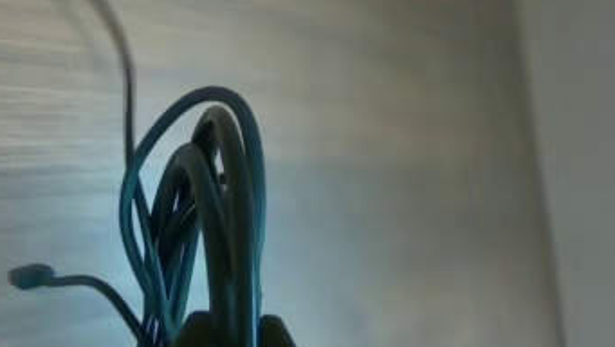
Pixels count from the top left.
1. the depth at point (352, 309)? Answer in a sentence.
Along the camera's viewing axis, point (352, 309) is 48.2 cm out.
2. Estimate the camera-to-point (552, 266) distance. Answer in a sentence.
The z-distance from the camera to point (552, 266) is 91.2 cm.
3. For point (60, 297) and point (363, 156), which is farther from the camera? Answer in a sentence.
For point (60, 297) versus point (363, 156), the deeper object is point (363, 156).
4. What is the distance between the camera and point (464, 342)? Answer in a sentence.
The camera is separated from point (464, 342) by 64.2 cm.
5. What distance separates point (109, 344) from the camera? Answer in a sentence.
The camera is separated from point (109, 344) by 29.9 cm.
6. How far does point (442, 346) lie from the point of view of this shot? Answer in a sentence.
From the viewpoint of this photo, point (442, 346) is 60.0 cm away.
